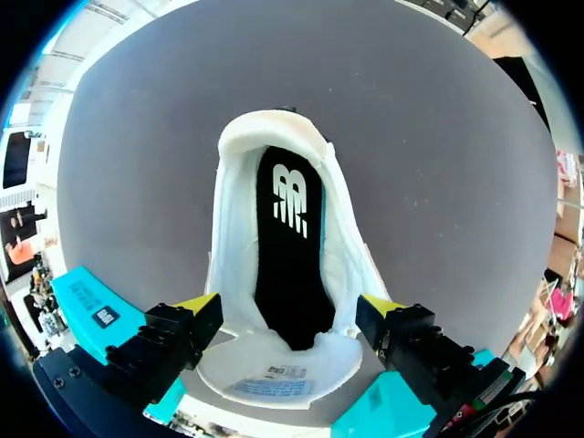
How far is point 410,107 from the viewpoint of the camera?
161 mm

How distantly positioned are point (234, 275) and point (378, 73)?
0.855 ft

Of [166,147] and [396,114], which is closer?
[396,114]

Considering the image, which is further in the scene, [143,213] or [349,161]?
[143,213]

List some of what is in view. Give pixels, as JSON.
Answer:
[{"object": "white tongue", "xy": [273, 370]}]

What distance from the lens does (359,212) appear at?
0.192 m

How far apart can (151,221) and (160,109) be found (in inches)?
6.41

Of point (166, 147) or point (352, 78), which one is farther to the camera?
point (166, 147)

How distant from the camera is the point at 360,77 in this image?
0.162 m

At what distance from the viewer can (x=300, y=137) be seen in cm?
8.3

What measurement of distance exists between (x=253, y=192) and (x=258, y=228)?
3.1 cm

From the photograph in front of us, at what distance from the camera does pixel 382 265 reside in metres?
0.199

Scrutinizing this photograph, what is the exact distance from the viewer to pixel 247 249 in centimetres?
15.9

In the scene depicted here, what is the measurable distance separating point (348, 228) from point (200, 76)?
0.260 m

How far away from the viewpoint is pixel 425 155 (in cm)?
17.0

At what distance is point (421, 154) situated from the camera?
0.171 m

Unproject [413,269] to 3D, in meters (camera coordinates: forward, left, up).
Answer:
(0.196, -0.150, -0.056)

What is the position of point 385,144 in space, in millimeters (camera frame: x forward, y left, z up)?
(175, -101, 84)
